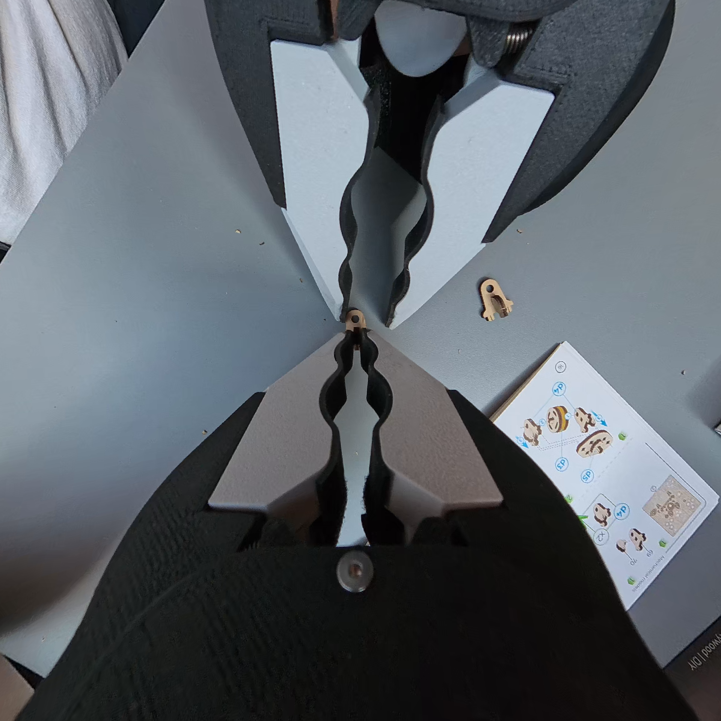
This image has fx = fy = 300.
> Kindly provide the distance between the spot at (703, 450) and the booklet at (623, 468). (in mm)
Roughly 50 millimetres.
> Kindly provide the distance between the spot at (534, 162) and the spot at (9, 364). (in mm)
Roughly 249 millimetres.
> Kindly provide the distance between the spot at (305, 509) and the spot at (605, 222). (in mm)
Roughly 194 millimetres.
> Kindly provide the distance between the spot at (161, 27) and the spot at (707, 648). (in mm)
Roughly 456 millimetres.
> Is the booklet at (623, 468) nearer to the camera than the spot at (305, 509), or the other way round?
Pretty sure it's the spot at (305, 509).
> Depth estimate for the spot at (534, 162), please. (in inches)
I'd estimate 3.2 inches.
